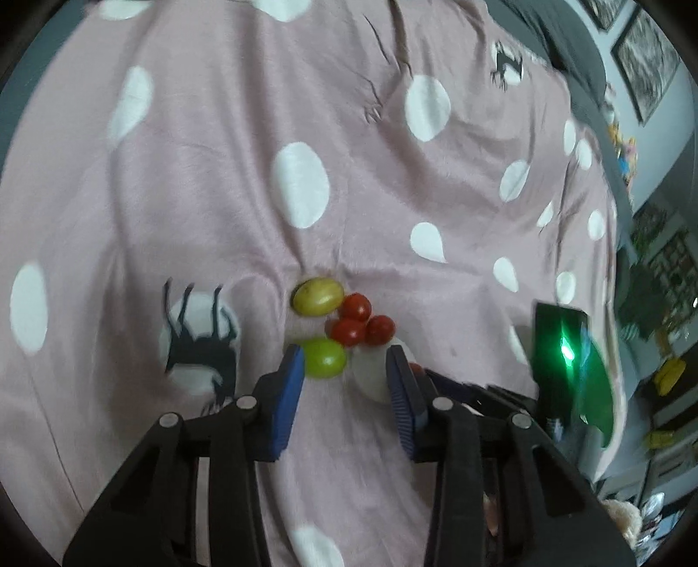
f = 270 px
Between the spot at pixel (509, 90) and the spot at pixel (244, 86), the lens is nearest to the spot at pixel (244, 86).
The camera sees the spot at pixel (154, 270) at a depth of 5.6 in.
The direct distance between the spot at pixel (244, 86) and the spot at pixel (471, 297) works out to 13.1 in.
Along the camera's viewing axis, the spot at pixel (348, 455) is 6.9 in out.
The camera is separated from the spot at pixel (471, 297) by 12.3 in.
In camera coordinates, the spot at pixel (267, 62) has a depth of 6.0 in.
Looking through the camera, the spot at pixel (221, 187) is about 6.7 in away.
